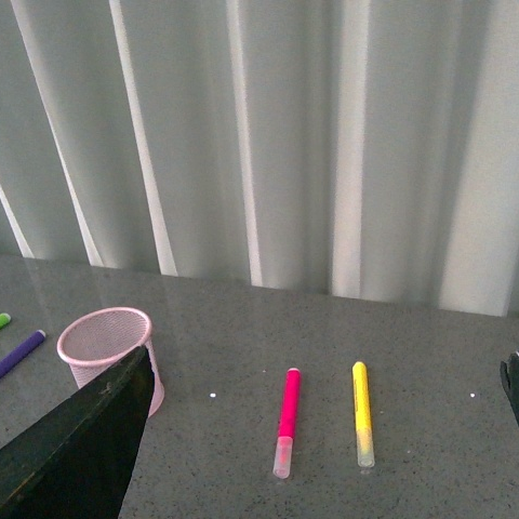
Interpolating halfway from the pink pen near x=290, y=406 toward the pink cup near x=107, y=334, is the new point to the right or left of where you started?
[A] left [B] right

[A]

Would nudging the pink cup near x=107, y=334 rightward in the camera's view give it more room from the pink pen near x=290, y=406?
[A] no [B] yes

[A]

